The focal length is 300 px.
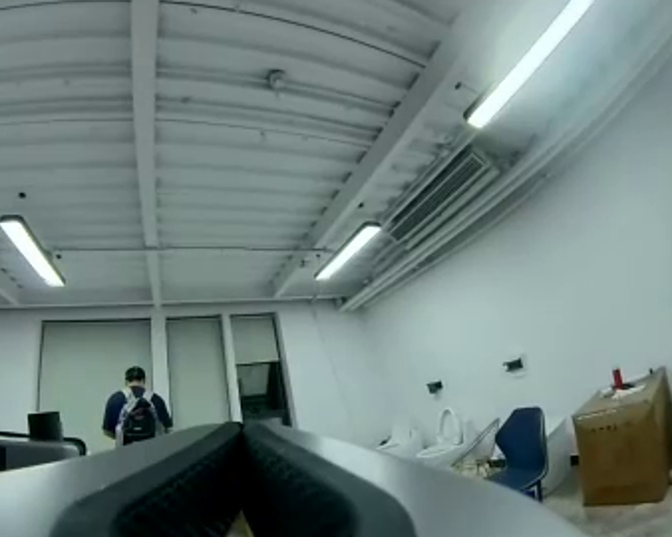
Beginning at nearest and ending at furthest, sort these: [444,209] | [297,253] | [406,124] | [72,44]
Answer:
[72,44] → [406,124] → [444,209] → [297,253]

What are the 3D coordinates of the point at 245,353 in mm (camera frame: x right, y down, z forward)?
(-1225, 1188, 3953)

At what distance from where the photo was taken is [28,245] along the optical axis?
153.0 cm

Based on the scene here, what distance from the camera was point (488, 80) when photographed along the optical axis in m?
1.995

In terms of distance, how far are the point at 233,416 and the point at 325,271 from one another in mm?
2174

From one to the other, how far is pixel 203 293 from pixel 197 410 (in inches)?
61.79

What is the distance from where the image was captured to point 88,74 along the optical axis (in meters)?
1.083

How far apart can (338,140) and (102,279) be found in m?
3.041

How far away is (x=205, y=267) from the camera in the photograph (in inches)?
130.65

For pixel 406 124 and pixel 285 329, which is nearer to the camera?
pixel 406 124

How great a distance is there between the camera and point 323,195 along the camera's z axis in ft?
9.047

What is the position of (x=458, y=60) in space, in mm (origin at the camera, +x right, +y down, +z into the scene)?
(763, -1184, 1590)

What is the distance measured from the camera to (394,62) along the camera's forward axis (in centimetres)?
172.4

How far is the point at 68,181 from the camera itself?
1587 mm

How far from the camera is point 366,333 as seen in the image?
16.052 feet

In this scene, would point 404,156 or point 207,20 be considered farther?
point 404,156

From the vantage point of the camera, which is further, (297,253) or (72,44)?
(297,253)

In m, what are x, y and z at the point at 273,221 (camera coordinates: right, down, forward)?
(-0.603, -0.468, 2.913)

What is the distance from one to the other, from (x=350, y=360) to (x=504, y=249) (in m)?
2.594

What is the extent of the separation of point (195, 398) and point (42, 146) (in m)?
3.268

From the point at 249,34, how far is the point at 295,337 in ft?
12.226

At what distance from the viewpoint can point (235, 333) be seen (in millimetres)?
4013

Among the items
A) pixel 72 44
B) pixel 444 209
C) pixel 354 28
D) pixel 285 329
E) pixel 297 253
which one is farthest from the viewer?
pixel 285 329
